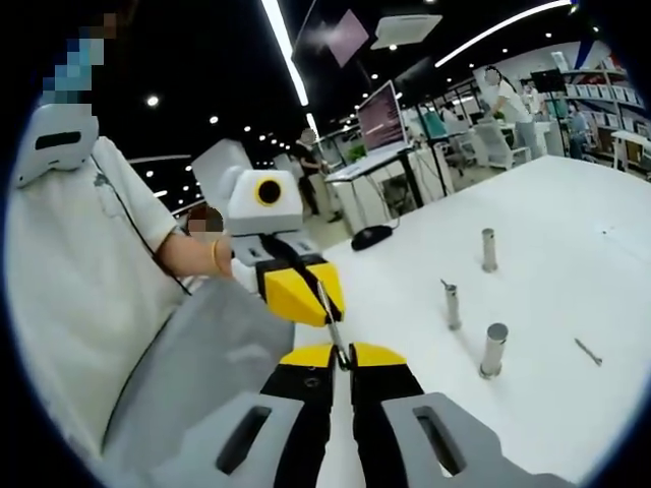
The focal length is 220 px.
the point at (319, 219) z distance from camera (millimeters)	4380
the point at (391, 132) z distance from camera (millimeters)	668
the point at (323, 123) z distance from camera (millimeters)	4936
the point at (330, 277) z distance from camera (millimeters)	144
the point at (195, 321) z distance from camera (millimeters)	238
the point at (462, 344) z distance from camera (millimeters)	194
